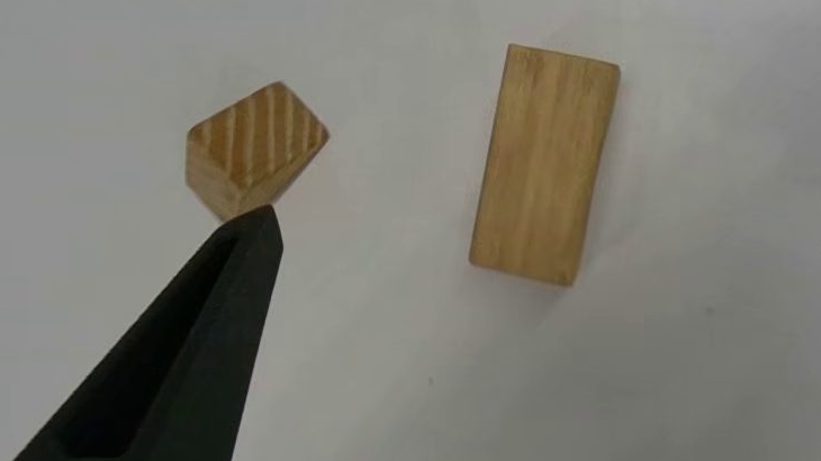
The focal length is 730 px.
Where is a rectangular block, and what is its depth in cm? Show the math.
Pixel: (558, 87)
Edges: (519, 275), (565, 54)
Apparent span = sqrt((565 - 519)^2 + (275 - 54)^2) = 226 px
Real span: about 5.9 cm
Depth = focal length * real span / apparent span = 730 * 5.9 / 226 = 19.1 cm
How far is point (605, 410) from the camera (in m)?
0.229
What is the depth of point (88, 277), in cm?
25.1
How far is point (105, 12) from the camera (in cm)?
23.6
